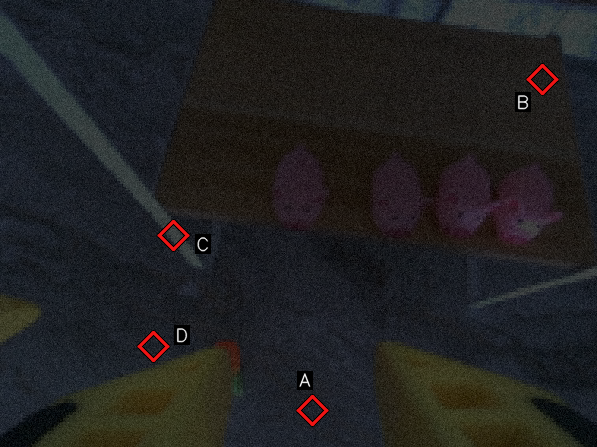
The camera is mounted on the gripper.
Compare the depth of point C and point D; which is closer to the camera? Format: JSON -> {"answer": "point C"}
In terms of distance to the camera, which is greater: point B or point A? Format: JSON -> {"answer": "point A"}
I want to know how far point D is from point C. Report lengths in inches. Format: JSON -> {"answer_in": 5.7}
